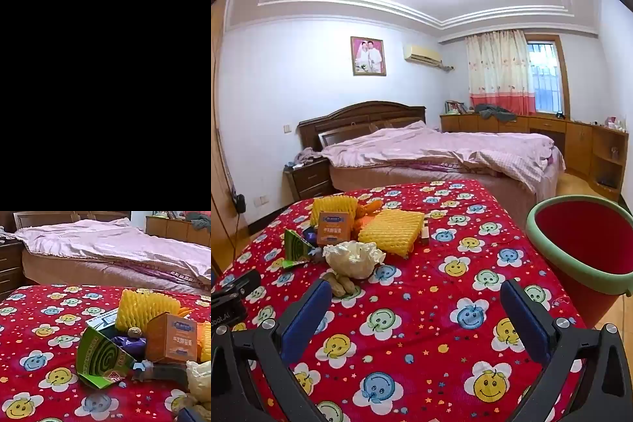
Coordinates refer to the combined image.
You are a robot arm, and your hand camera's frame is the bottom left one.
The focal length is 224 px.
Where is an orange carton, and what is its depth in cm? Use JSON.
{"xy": [171, 338], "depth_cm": 21.7}
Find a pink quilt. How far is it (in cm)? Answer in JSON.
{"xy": [146, 253], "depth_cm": 115.8}
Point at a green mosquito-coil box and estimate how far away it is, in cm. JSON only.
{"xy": [102, 362], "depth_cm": 24.4}
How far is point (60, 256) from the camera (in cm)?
143.5
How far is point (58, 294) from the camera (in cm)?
45.8
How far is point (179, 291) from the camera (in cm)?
94.0
